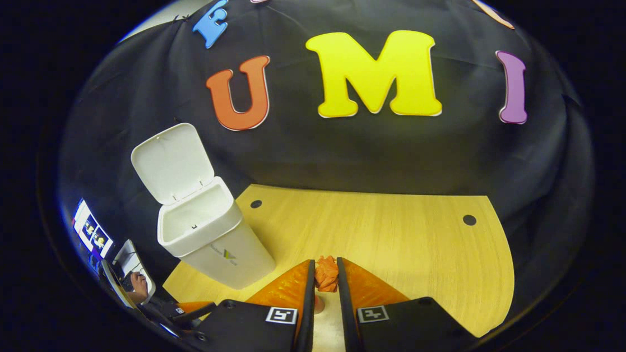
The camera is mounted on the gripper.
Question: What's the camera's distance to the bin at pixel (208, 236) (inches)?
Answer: I'd say 11.1 inches.

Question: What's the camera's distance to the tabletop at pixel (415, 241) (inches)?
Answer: I'd say 17.2 inches.

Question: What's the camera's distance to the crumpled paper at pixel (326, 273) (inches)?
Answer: I'd say 4.5 inches.

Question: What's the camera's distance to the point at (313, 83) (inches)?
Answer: I'd say 18.7 inches.

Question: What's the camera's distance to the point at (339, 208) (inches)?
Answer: I'd say 25.2 inches.

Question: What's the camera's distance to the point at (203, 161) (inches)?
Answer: I'd say 16.6 inches.

